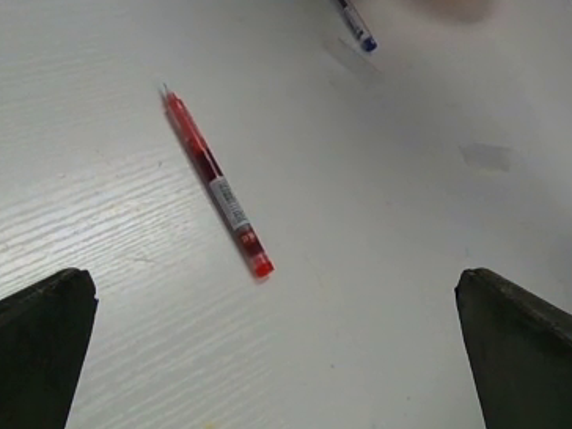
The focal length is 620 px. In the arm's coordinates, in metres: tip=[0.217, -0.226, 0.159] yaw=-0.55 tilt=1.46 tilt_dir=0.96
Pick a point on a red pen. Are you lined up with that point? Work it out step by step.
Red pen: at (205, 161)
Going straight down, the gripper lands at: (127, 417)
Error right in the image ≈ 0.020 m
Error up in the image ≈ 0.136 m
Image right, in the arm's axes = (cos(yaw), sin(yaw)) = (cos(-0.55), sin(-0.55)) = (0.853, -0.523)
Image up, in the arm's axes = (-sin(yaw), cos(yaw)) = (0.523, 0.853)
Move = error right × image right + error up × image up = 0.020 × (0.853, -0.523) + 0.136 × (0.523, 0.853) = (0.088, 0.106) m
Goal = tip + move = (0.217, -0.226) + (0.088, 0.106) = (0.305, -0.120) m
Distance to move = √(0.088² + 0.106²) = 0.138 m
Lined up (within 0.02 m)? 0.138 ≥ 0.02, so no
